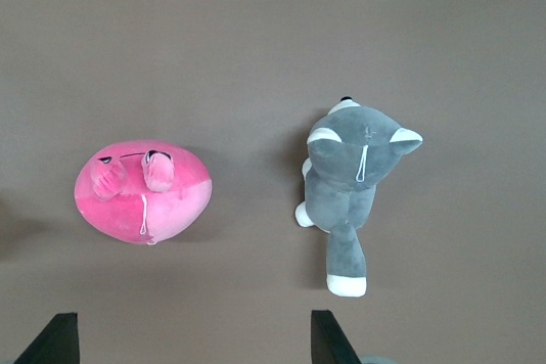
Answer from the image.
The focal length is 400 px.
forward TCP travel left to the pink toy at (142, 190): 32.7 centimetres
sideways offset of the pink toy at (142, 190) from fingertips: 8.3 centimetres left
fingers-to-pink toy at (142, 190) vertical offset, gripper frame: 0.2 centimetres up
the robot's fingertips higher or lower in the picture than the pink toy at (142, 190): lower
